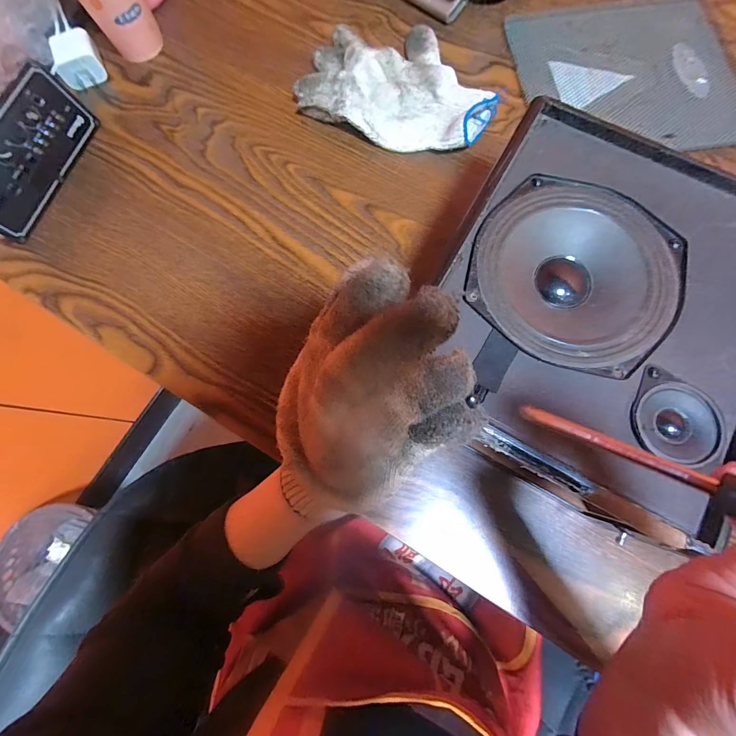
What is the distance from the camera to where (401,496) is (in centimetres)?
28.6

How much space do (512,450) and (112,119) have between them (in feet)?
1.591

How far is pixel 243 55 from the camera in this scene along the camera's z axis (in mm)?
380

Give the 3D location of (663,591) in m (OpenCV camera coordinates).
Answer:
(0.120, 0.091, 0.144)

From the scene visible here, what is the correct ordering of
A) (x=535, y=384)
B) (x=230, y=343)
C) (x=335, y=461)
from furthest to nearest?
1. (x=230, y=343)
2. (x=535, y=384)
3. (x=335, y=461)

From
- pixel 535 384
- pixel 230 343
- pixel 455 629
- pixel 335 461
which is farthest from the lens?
pixel 455 629

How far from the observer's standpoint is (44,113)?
12.66 inches

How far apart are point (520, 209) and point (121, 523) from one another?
0.573 meters

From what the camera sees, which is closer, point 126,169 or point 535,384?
point 535,384

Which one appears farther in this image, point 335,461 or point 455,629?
point 455,629

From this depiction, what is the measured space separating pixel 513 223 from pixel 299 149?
0.238 metres

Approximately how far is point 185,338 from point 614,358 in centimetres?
33.0

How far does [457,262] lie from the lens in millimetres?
236

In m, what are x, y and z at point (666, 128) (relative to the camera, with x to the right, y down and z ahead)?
(0.296, -0.238, 0.354)

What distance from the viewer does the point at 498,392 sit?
0.708ft

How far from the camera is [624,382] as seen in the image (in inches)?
8.50

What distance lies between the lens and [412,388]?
0.151m

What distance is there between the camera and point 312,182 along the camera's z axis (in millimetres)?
349

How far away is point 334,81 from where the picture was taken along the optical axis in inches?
13.65

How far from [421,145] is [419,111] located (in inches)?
1.63

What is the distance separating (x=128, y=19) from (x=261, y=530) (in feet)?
1.600

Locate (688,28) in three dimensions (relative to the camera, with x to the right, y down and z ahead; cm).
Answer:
(33.6, -35.6, 37.3)

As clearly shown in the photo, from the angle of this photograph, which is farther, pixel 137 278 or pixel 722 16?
pixel 722 16
